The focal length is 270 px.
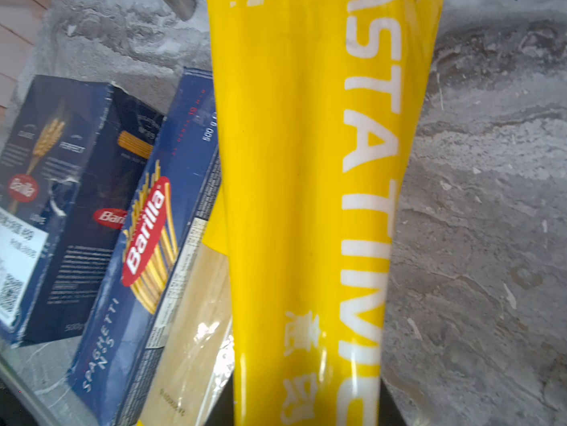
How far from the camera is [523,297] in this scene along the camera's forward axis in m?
0.145

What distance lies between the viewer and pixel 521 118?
158 millimetres

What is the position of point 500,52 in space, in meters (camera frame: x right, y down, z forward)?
(0.145, -0.100, 0.168)

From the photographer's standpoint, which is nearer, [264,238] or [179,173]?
[264,238]

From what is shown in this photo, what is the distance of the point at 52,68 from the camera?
419mm

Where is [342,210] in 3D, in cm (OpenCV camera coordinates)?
(1.5, -0.1, 6.7)

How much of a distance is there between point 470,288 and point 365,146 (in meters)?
0.139

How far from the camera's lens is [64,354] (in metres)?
0.296

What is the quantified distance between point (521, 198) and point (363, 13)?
0.503ft

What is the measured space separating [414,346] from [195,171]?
0.189m

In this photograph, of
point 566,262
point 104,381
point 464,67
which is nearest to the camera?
point 566,262

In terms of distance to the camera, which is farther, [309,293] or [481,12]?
[481,12]

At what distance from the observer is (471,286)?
0.156 meters

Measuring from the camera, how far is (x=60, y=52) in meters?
0.418

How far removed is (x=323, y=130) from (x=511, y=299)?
0.156 meters

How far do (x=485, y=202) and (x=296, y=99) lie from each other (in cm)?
15.1

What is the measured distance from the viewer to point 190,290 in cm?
21.0

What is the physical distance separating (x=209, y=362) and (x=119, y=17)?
0.417 meters

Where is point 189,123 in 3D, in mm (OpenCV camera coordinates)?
(-75, -67, 220)

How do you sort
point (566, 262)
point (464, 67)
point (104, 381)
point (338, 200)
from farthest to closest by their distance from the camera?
point (104, 381), point (464, 67), point (566, 262), point (338, 200)

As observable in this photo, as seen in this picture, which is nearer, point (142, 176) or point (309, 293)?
point (309, 293)

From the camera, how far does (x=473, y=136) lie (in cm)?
16.7

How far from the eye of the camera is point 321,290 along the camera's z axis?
0.067 m
